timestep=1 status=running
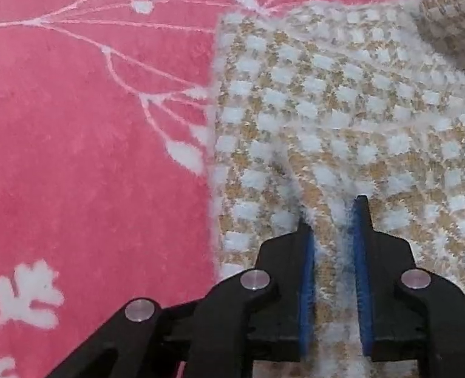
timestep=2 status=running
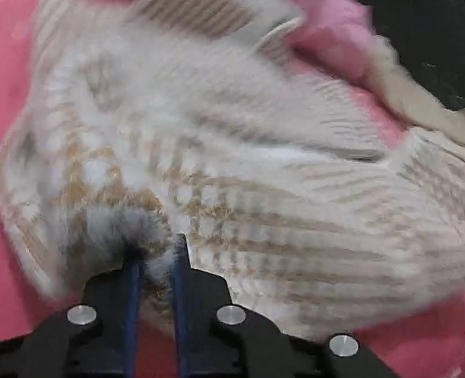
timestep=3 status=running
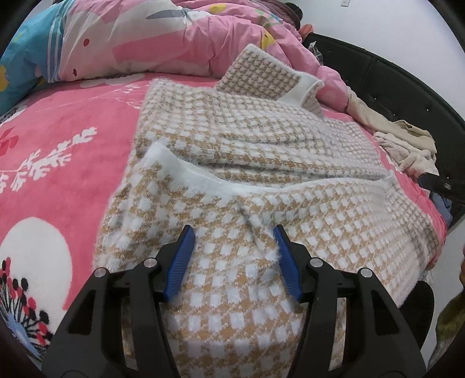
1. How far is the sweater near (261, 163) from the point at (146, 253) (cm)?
11.3
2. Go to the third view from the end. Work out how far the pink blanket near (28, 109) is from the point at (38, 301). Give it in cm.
9.3
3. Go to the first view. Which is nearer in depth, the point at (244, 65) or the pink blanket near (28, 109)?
point at (244, 65)
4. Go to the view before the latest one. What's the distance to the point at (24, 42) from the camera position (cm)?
26.5
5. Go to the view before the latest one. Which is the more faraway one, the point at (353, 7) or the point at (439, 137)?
point at (353, 7)
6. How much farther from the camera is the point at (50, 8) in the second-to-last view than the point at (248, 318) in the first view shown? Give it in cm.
18.8
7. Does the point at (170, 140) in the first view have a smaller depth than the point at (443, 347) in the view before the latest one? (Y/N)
Y
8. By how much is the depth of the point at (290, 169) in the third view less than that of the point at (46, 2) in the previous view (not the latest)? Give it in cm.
11.8
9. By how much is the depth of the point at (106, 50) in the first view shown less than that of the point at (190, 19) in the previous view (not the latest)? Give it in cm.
19.4
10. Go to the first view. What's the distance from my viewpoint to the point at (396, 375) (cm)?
9.5
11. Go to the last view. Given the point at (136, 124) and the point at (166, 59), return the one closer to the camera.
point at (136, 124)
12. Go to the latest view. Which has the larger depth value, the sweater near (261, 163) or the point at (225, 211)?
sweater near (261, 163)
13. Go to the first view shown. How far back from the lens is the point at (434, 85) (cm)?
15.6
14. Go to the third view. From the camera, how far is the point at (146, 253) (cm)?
9.1
